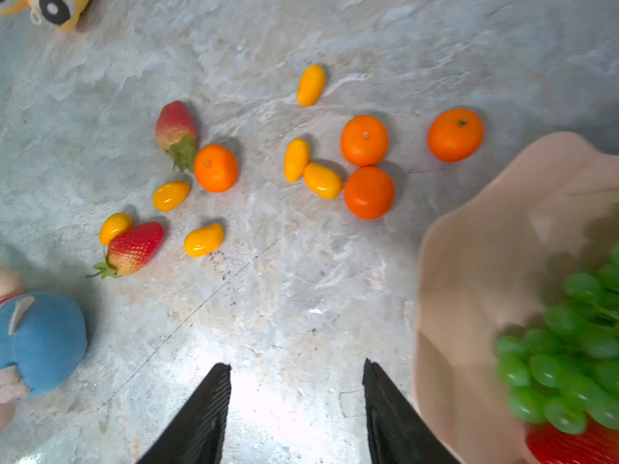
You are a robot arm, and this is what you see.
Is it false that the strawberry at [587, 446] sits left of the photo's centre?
yes
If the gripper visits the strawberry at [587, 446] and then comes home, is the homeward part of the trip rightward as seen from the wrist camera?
no
